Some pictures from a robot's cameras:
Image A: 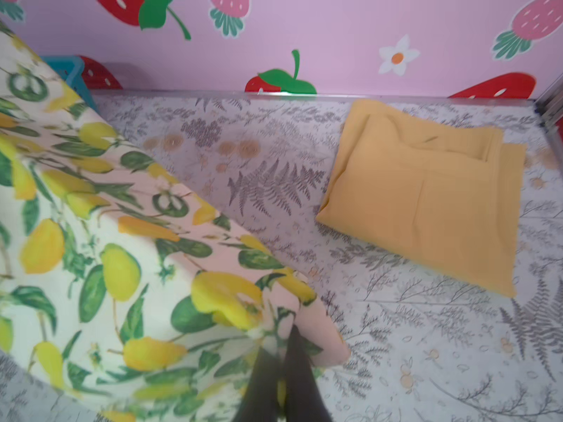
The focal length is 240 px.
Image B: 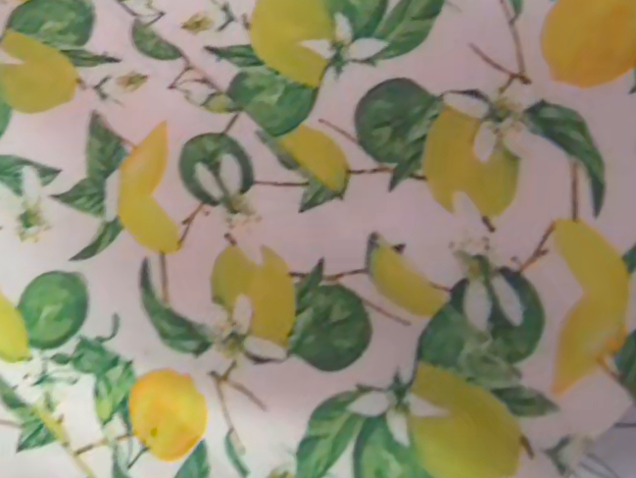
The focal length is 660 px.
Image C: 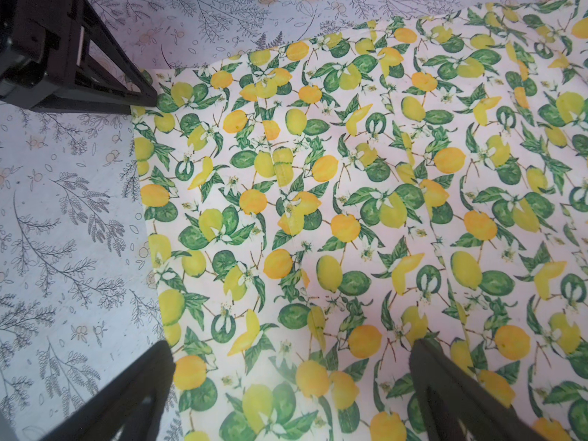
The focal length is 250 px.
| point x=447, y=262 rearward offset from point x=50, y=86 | 48 millimeters |
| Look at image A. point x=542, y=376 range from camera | 252 millimeters |
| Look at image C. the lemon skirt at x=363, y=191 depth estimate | 215 millimeters |
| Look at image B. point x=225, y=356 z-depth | 169 millimeters |
